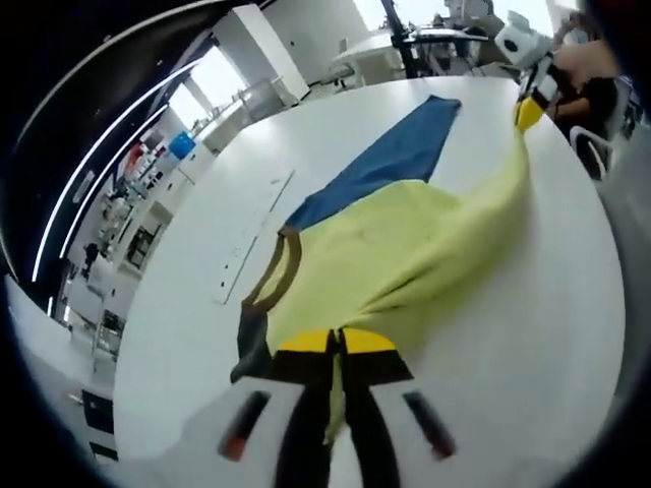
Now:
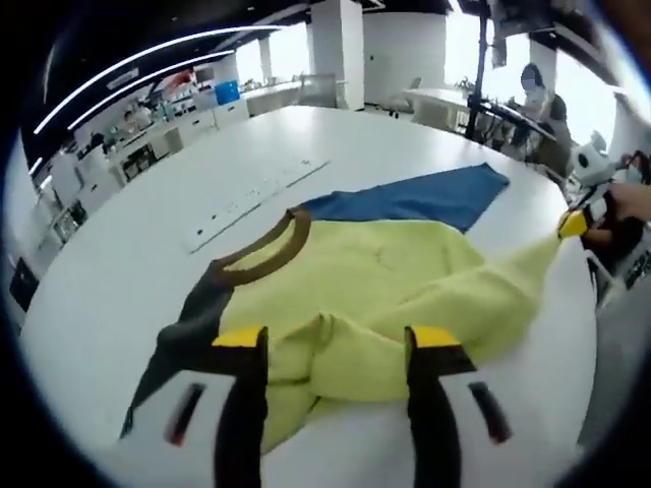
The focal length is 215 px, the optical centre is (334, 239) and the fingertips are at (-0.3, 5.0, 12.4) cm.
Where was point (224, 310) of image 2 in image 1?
[266, 333]
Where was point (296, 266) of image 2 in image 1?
[302, 275]
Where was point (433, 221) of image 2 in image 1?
[397, 181]
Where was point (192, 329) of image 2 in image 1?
[252, 359]
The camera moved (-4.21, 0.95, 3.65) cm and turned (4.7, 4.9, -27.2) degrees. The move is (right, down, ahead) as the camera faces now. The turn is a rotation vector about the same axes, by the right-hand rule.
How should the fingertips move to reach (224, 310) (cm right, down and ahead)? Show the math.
In image 1: (266, 333)
Lens distortion: large, but it has little effect on this depth
Corrected for the turn = (266, 333) rotated by (-4.7, -4.9, 27.2) degrees = (200, 309)
Disparity in x = 200 − 224 = -24 px
Pixels from centre = 200 − 334 = -134 px
Depth = (focal length × move right − pixels from centre × move ahead) ÷ disparity = (215 × (-4.21) − (-134) × 3.65) ÷ (-24) = (-905.15 − (-489.1)) ÷ (-24) = -416.05 ÷ (-24) = 17.3 cm
Right of the camera ≈ -10.2 cm
Down from the camera ≈ 6.7 cm
From the fingertips = (right, down, depth) − fingertips = (-10.2, 6.7, 17.3) − (-0.3, 5.0, 12.4) = (-9.9, 1.7, 4.9) cm
Would closing now pinch that exact spot? no
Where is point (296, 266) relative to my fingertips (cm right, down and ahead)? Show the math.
In image 1: (302, 275)
Lens distortion: small
Corrected for the turn = (302, 275) rotated by (-4.7, -4.9, 27.2) degrees = (265, 270)
Disparity in x = 265 − 296 = -31 px
Pixels from centre = 265 − 334 = -69 px
Depth = (focal length × move right − pixels from centre × move ahead) ÷ disparity = (215 × (-4.21) − (-69) × 3.65) ÷ (-31) = (-905.15 − (-251.85)) ÷ (-31) = -653.3 ÷ (-31) = 21.1 cm
Right of the camera ≈ -3.7 cm
Down from the camera ≈ 2.8 cm
From the fingertips = (right, down, depth) − fingertips = (-3.7, 2.8, 21.1) − (-0.3, 5.0, 12.4) = (-3.4, -2.2, 8.7) cm
Would closing now pinch that exact spot? no
